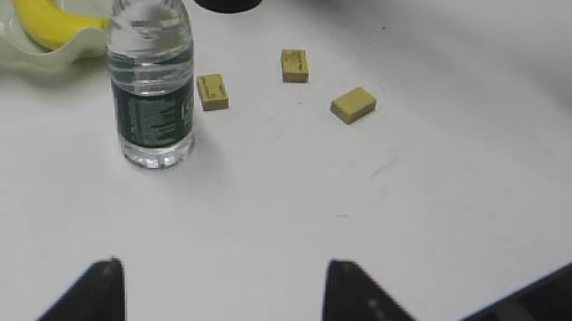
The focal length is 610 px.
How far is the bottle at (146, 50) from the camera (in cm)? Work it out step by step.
Physical span ≈ 5.3 cm
Endpoints: (107, 52), (191, 49)
Span in the image = sqrt((191 - 107)^2 + (52 - 49)^2) = 84 px
Depth = focal length * physical span / span in the image = 610 * 5.3 / 84 = 38.5 cm
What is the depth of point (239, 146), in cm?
47.5
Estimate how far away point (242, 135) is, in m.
0.483
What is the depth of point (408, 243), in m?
0.415
